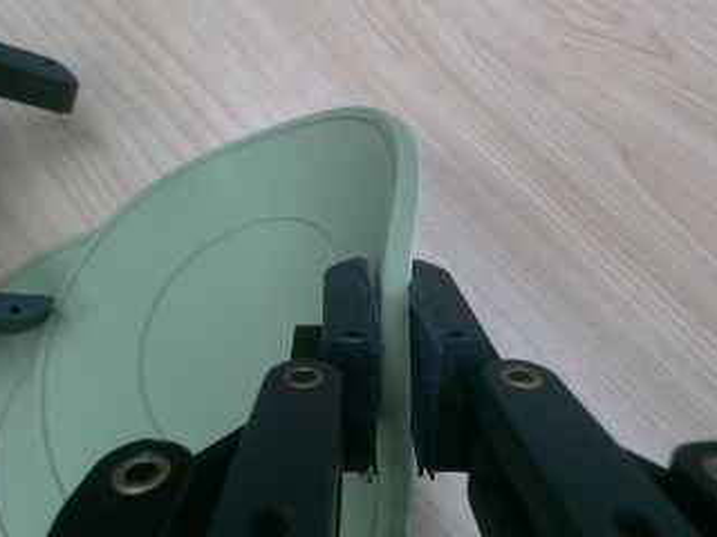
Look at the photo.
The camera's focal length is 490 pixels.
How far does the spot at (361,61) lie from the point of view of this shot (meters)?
Roughly 0.215 m.

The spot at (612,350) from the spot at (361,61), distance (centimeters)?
15.4 cm

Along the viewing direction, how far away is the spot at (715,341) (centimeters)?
About 16.5 cm.

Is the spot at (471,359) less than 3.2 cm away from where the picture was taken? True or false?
false

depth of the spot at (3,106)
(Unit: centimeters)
I'd estimate 22.4 cm.

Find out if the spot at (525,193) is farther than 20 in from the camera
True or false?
false

